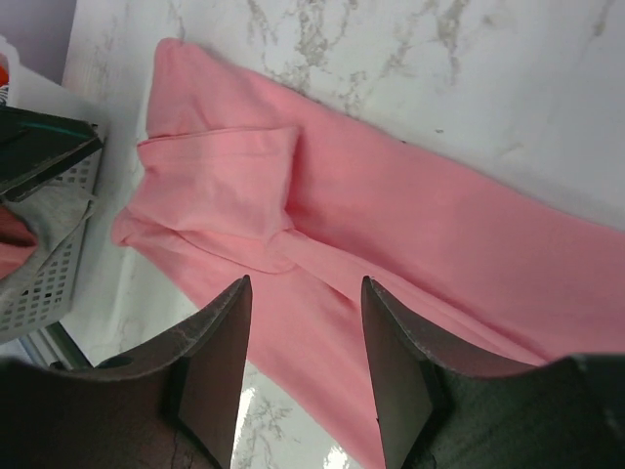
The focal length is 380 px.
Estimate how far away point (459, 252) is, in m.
0.21
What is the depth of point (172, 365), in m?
0.07
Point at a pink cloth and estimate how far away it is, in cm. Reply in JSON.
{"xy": [270, 186], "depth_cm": 26.8}
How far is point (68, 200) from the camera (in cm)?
36.0
